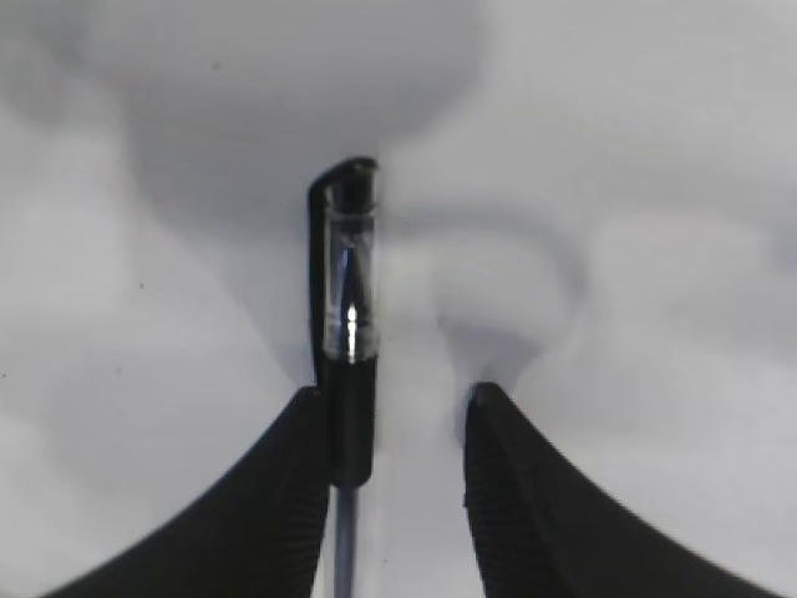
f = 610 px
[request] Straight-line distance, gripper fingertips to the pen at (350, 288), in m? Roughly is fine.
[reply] I'd put it at 0.03 m.
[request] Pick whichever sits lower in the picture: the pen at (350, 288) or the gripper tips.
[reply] The gripper tips are lower in the picture.
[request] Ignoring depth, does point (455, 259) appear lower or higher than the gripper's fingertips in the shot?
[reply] In the shot, point (455, 259) appears higher than the gripper's fingertips.
